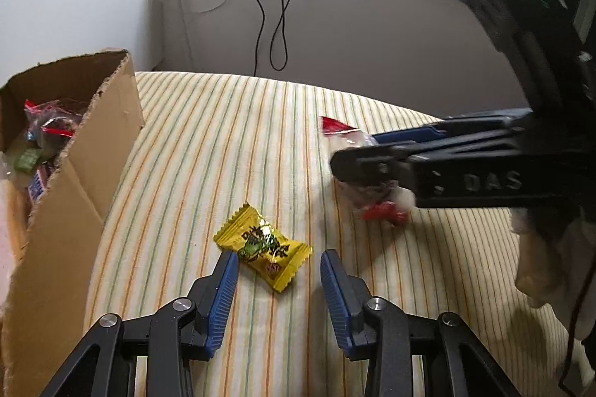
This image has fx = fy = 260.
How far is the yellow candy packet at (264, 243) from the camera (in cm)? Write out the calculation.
True size ≈ 2.4 cm
Edges: (247, 265), (276, 229)
Apparent size = √((276 − 247)² + (265 − 229)²) = 46 px
Depth = focal length × true size ÷ apparent size = 260 × 2.4 ÷ 46 = 13.6 cm
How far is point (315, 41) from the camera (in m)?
0.466
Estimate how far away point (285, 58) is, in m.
0.505
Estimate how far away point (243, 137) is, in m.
0.182
